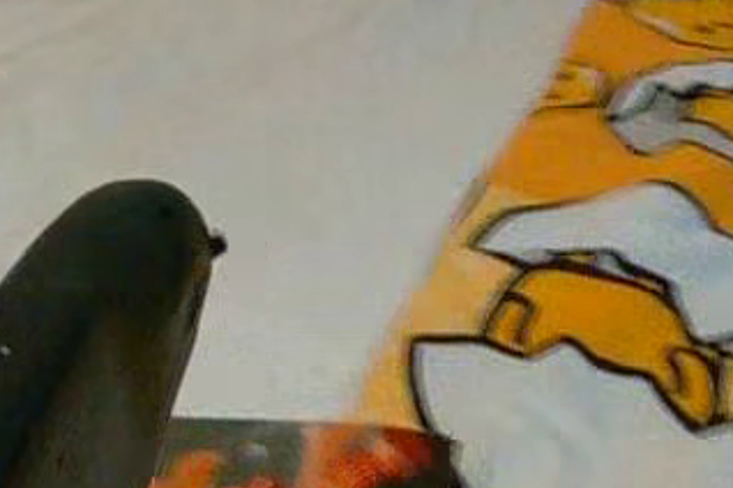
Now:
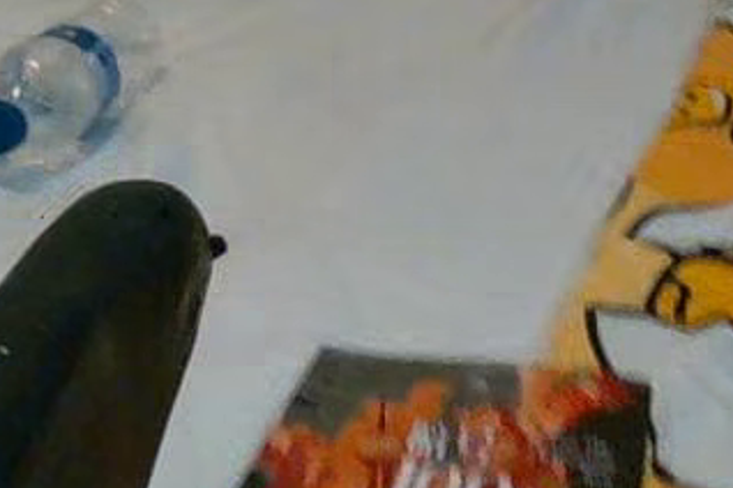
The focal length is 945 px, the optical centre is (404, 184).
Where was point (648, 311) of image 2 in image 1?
[484, 338]
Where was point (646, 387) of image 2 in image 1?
[452, 443]
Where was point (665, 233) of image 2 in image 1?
[514, 239]
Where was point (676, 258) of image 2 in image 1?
[523, 270]
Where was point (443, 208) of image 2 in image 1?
[267, 224]
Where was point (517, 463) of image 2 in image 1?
out of view
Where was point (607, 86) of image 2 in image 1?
[475, 70]
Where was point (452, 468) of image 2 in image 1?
out of view
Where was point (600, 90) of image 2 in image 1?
[467, 76]
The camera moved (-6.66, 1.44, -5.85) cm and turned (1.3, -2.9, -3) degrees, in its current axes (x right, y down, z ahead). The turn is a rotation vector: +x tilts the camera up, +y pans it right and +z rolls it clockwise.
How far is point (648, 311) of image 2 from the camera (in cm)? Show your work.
Match in image 1: (484, 338)
Lens distortion: small
Corrected for the turn = (484, 338) rotated by (-1.3, 2.9, 3) degrees = (524, 366)
Disparity in x = 524 - 648 = -124 px
Pixels from centre = 524 - 404 = 120 px
Depth = (focal length · move right - pixels from centre · move ahead) / disparity = (945 · (-6.66) - 120 · (-5.85)) / (-124) = (-6293.7 - (-702)) / (-124) = -5591.7 / (-124) = 45.1 cm
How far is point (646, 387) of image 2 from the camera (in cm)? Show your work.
Match in image 1: (452, 443)
Lens distortion: small
Corrected for the turn = (452, 443) rotated by (-1.3, 2.9, 3) degrees = (486, 471)
Disparity in x = 486 - 646 = -160 px
Pixels from centre = 486 - 404 = 82 px
Depth = (focal length · move right - pixels from centre · move ahead) / disparity = (945 · (-6.66) - 82 · (-5.85)) / (-160) = (-6293.7 - (-479.7)) / (-160) = -5814 / (-160) = 36.3 cm
